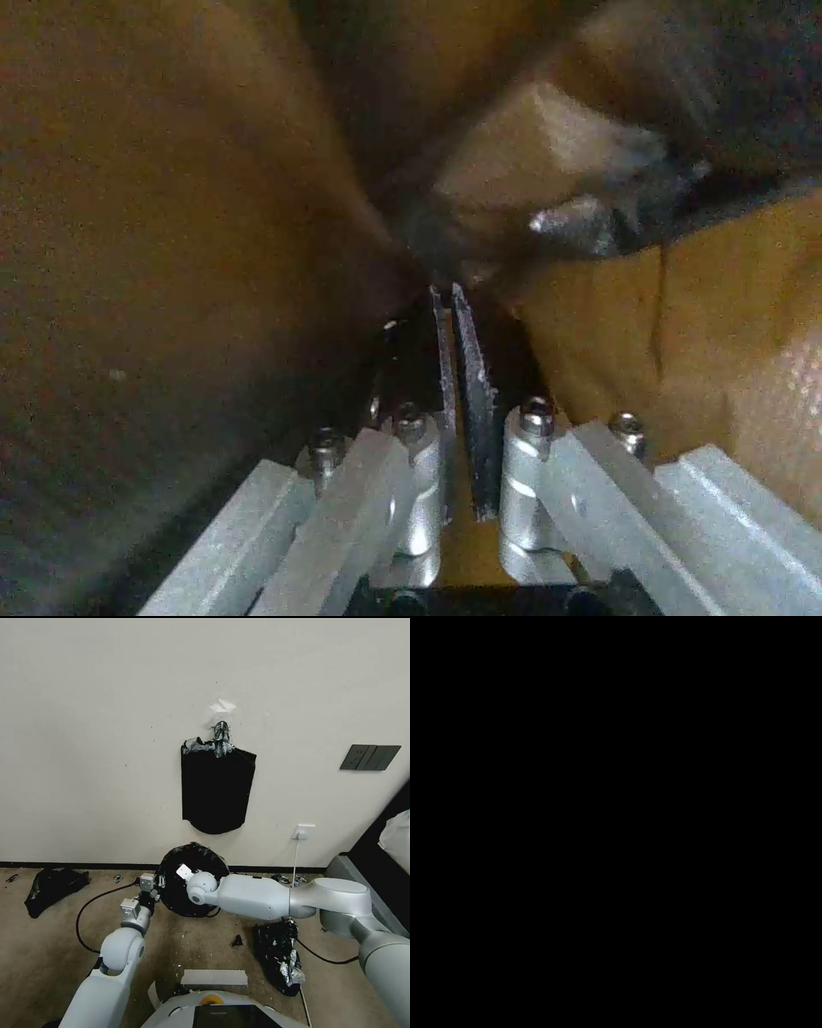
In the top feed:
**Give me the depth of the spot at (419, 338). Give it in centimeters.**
about 11.9 centimeters

